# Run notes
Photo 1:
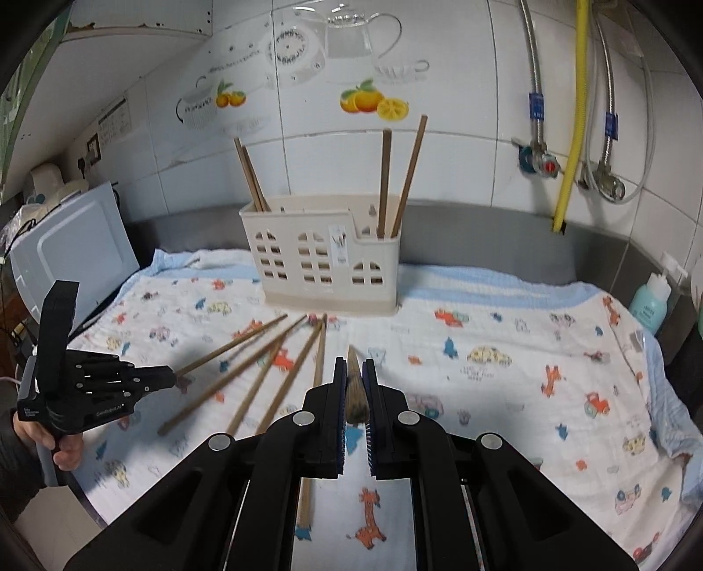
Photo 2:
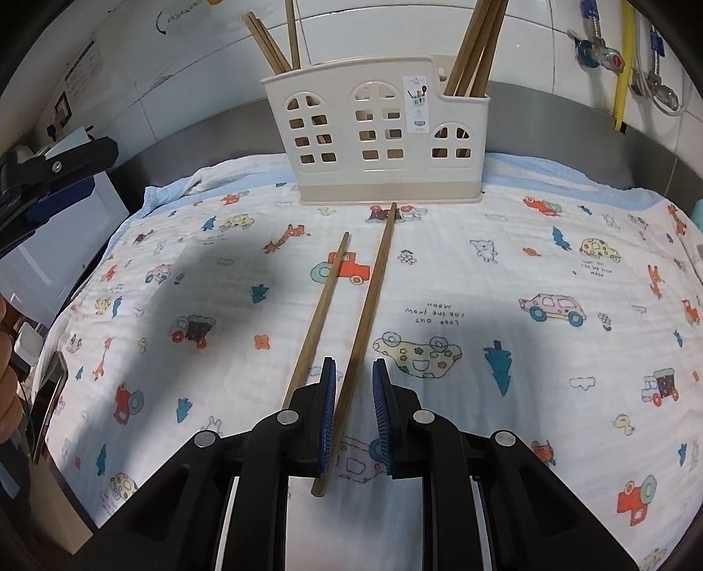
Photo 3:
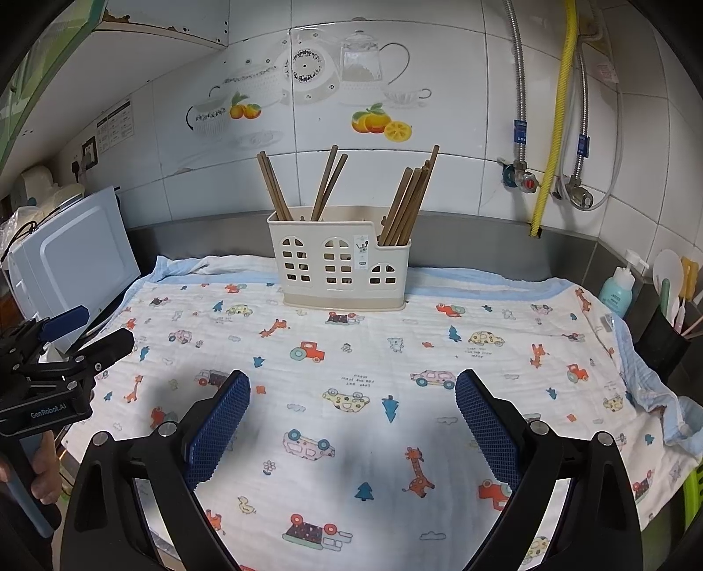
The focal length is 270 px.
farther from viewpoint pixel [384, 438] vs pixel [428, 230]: Pixel [428, 230]
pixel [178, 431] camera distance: 6.5 centimeters
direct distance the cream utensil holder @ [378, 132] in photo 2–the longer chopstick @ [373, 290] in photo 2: 13.5 centimeters
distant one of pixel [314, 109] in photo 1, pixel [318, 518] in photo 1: Pixel [314, 109] in photo 1
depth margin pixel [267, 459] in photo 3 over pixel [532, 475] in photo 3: 17.6 centimeters
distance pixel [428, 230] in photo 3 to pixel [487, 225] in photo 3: 11.3 centimeters
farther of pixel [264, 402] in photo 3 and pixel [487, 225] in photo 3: Pixel [487, 225] in photo 3
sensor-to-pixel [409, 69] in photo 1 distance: 27.2 centimeters
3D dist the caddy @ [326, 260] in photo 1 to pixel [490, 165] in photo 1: 28.4 centimeters
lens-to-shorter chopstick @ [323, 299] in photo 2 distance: 18.6 centimeters
